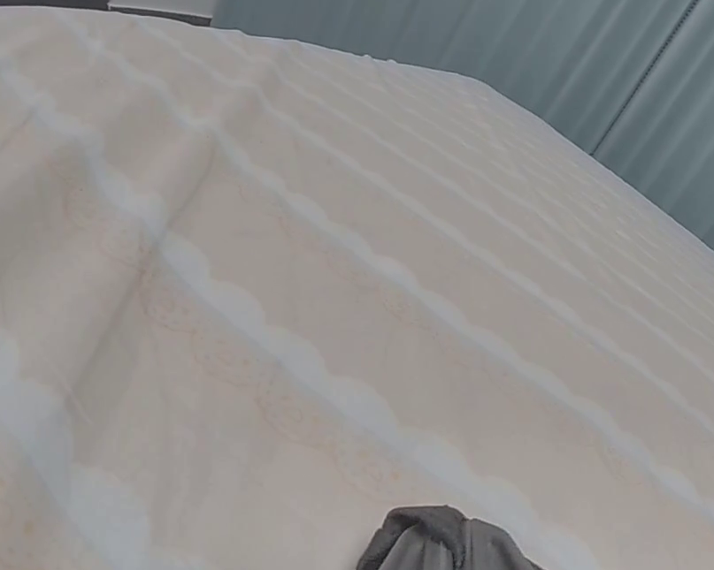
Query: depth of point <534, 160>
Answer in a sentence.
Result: Measured from the camera, point <534, 160> is 0.606 m away.
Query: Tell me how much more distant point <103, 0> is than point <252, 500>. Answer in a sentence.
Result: Point <103, 0> is farther from the camera than point <252, 500> by 1.371 m.
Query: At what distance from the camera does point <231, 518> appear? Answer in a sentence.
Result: The distance between the lens and point <231, 518> is 0.109 m.
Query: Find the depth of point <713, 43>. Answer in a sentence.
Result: The distance from the camera to point <713, 43> comes out to 0.911 m.
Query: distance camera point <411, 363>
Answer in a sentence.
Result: From where the picture was taken, point <411, 363> is about 0.180 m away.
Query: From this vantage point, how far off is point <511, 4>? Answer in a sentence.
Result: Point <511, 4> has a depth from the camera of 1.205 m.
